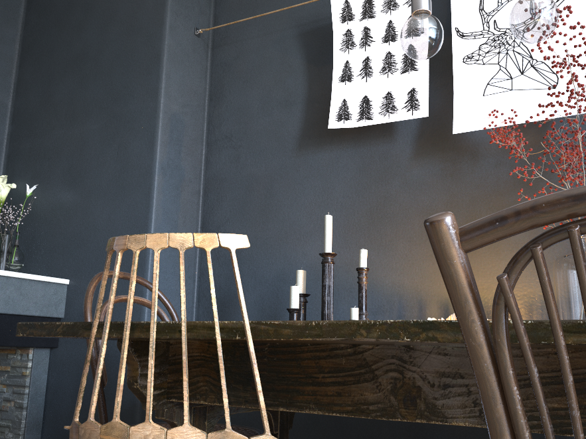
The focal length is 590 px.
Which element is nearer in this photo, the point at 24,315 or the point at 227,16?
the point at 24,315

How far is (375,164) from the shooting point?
2290mm

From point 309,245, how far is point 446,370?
1.38 m

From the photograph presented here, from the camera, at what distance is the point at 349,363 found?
1.10 metres

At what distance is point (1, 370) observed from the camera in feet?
8.43

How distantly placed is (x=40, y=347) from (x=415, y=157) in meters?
1.75

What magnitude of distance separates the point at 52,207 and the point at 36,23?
1.10 meters

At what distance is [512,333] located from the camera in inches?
28.8

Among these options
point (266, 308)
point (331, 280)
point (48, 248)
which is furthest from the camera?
point (48, 248)

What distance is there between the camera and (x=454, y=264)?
54 centimetres

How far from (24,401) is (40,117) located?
1400mm

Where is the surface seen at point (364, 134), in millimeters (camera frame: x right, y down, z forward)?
(284, -337, 2342)

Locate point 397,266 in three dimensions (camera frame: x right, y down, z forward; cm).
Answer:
(38, 17, 216)

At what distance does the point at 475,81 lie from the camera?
2049 millimetres

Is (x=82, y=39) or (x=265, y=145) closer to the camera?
(x=265, y=145)

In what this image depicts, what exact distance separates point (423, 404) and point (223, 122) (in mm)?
1967

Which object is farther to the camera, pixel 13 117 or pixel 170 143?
pixel 13 117

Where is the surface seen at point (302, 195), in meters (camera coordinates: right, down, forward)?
(0.04, -0.10, 2.43)

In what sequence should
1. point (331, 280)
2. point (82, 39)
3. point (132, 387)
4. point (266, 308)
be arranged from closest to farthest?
1. point (132, 387)
2. point (331, 280)
3. point (266, 308)
4. point (82, 39)

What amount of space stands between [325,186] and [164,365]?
1.24 meters

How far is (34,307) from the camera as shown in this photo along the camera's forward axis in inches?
97.4

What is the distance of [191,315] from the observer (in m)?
2.58

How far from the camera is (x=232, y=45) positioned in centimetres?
281
